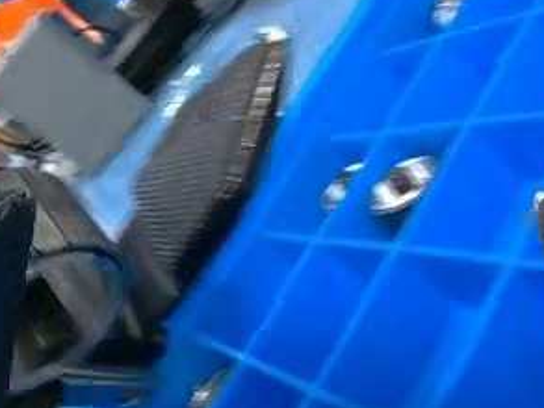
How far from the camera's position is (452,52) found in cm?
29.5

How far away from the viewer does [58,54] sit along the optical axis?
0.83 metres

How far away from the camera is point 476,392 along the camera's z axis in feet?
0.62

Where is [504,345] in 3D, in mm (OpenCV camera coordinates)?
(58, 36, 193)

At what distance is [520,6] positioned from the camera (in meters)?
0.30

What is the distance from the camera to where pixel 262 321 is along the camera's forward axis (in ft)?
0.87

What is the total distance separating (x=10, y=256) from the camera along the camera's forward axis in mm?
91

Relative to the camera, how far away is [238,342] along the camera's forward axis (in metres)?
0.29

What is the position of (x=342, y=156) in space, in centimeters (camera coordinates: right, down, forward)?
(2.9, -2.1, 31.9)

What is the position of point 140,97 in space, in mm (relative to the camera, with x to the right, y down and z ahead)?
(-161, -129, 867)

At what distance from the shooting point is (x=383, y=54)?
13.22 inches

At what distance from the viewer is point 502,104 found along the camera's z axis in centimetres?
25.0

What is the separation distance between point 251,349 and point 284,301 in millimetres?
21
